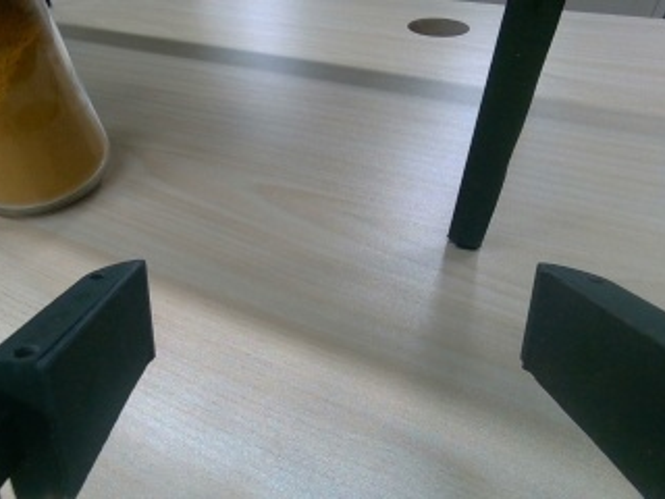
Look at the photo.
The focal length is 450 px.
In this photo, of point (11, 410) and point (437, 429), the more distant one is point (437, 429).
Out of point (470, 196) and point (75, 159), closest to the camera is point (470, 196).
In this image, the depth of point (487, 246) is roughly 18.9 cm.
